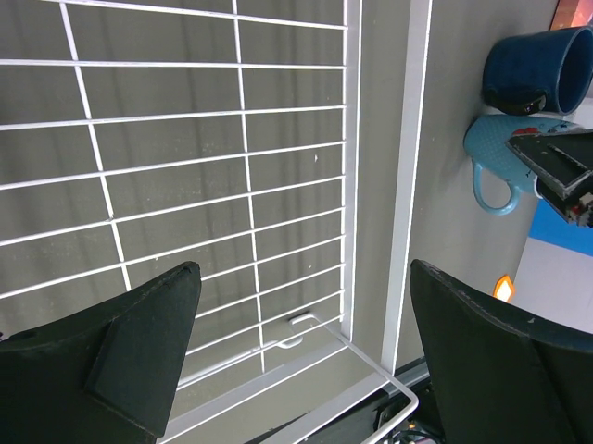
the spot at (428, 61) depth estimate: 368 mm
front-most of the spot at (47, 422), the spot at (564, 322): the spot at (47, 422)
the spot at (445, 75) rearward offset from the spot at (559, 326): 309 mm
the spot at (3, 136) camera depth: 193 mm
